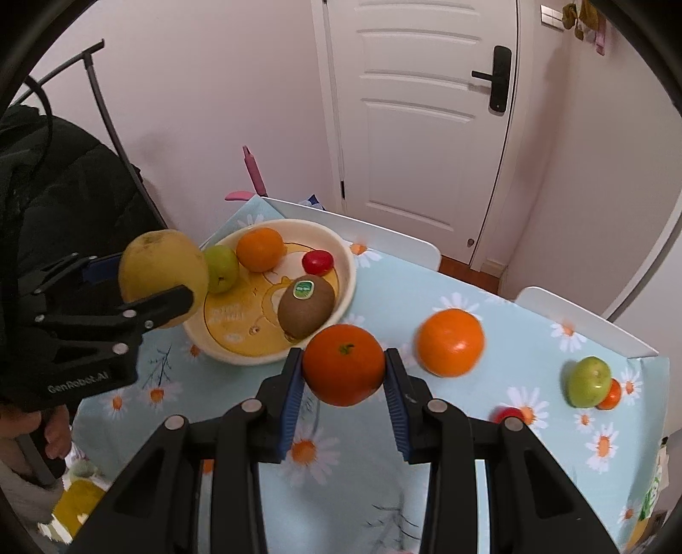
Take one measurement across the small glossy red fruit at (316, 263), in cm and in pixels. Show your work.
Physical size ≈ 3.5 cm
Endpoints: (301, 263), (333, 263)
Size in pixels = 333 − 301 = 32 px
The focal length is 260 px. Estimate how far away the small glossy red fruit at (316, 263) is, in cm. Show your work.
Depth = focal length × physical size ÷ size in pixels = 260 × 3.5 ÷ 32 = 28.4 cm
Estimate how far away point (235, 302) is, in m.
0.28
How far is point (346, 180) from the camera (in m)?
1.30
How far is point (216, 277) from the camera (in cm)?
26.6
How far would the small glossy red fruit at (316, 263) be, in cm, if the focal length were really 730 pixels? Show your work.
Depth = focal length × physical size ÷ size in pixels = 730 × 3.5 ÷ 32 = 79.8 cm
